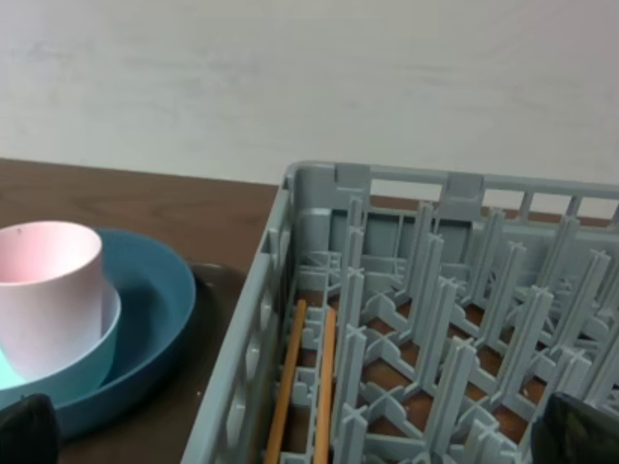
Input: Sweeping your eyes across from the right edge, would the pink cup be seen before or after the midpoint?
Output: After.
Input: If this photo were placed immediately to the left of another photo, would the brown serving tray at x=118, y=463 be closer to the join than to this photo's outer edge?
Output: No.
